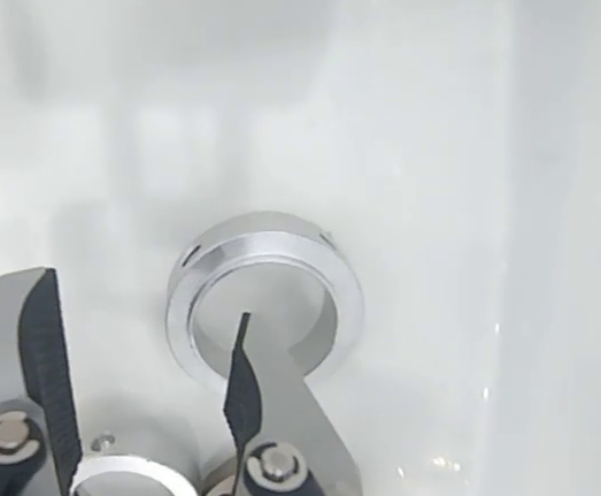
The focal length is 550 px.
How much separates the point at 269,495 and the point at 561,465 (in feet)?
0.49

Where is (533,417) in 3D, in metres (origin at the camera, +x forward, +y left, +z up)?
(0.184, -0.070, -0.052)

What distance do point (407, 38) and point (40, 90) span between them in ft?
0.27

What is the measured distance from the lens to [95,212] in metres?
0.14

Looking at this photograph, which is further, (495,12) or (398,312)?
(398,312)

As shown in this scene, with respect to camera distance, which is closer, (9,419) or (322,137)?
(9,419)

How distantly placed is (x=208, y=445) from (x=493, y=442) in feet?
0.30

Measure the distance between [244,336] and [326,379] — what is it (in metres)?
0.05

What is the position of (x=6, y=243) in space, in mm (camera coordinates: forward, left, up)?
(137, 78, 3)

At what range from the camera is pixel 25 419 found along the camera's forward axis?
8.0 cm

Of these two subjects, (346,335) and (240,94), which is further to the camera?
(346,335)

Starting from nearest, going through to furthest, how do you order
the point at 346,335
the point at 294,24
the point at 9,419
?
the point at 9,419, the point at 294,24, the point at 346,335

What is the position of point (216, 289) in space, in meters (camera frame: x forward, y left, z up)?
(0.149, 0.022, -0.011)

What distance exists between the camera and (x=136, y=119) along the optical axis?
0.13 m

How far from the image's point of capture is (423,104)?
142 mm

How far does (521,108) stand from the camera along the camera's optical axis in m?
0.15

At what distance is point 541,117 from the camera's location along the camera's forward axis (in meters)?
0.15

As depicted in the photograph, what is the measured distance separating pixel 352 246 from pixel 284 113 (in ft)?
0.13

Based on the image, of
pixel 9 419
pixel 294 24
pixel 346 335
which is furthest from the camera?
pixel 346 335

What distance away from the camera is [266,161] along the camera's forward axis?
0.463 ft

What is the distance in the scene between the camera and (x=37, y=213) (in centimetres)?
13.5

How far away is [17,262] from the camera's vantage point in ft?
0.46
